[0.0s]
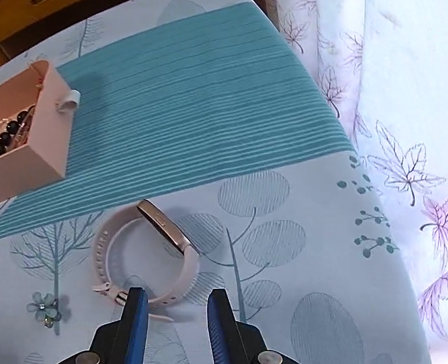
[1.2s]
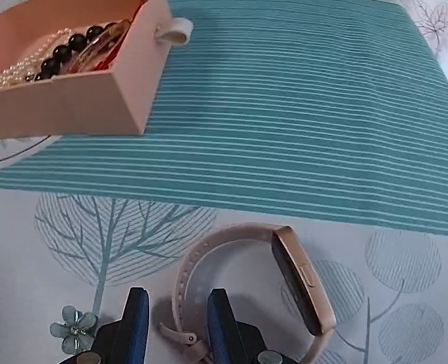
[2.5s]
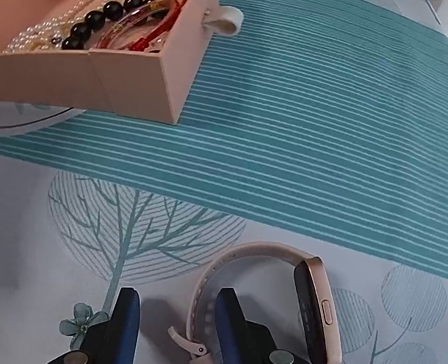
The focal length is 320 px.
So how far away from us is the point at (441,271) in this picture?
13.4 centimeters
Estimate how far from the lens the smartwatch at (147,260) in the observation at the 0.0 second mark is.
18.6 centimeters
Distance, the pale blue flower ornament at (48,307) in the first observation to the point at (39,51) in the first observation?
39.2 centimeters
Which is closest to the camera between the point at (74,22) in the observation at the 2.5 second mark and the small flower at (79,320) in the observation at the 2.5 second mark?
the small flower at (79,320) in the observation at the 2.5 second mark
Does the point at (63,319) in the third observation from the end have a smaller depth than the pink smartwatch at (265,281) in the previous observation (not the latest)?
no
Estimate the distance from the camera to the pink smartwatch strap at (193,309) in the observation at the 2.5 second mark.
12.2 centimeters
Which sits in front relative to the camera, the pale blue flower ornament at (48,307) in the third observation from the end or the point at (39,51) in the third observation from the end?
the pale blue flower ornament at (48,307) in the third observation from the end
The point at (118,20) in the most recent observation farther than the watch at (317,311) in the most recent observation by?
10.0 centimeters
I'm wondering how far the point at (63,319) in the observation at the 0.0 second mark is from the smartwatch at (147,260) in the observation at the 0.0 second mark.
7.0 centimeters
